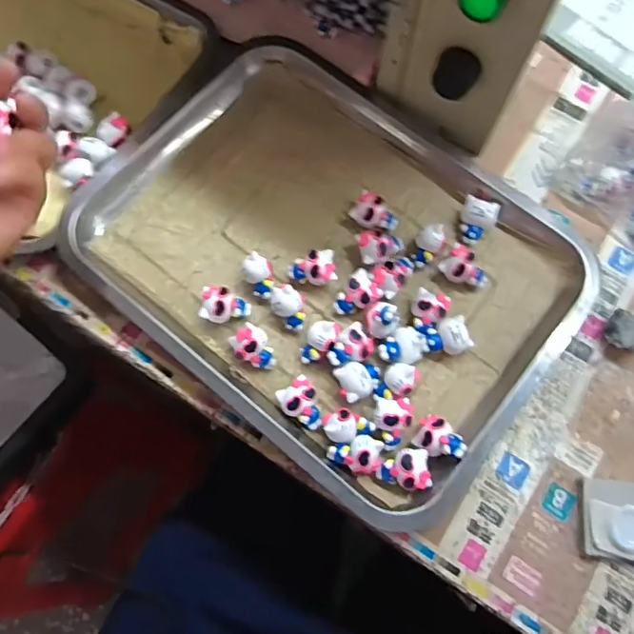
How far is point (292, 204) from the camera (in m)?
0.402
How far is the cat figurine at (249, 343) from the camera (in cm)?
39.1
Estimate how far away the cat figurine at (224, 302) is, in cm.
40.6
